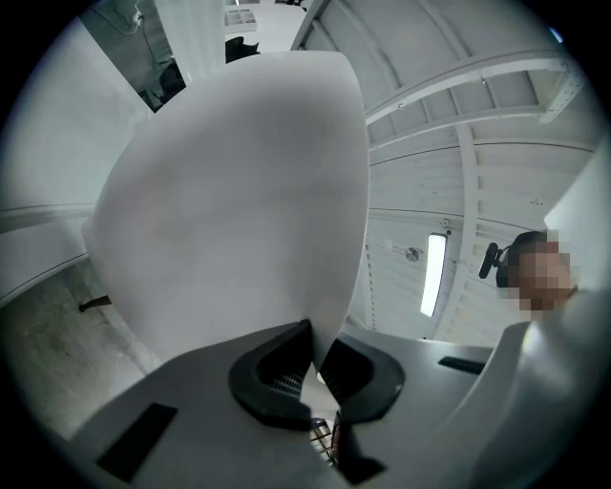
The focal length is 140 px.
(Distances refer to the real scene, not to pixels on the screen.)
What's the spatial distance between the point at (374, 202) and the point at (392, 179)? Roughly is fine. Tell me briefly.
Roughly 0.6 m in a straight line.
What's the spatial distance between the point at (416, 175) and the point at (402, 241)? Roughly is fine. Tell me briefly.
Roughly 1.0 m in a straight line.
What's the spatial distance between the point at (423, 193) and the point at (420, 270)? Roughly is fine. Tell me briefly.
Roughly 1.2 m in a straight line.
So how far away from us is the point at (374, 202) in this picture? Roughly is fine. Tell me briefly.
Roughly 2.4 m.
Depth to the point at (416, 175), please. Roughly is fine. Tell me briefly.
Somewhere near 1.5 m.
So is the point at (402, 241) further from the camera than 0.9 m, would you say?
yes
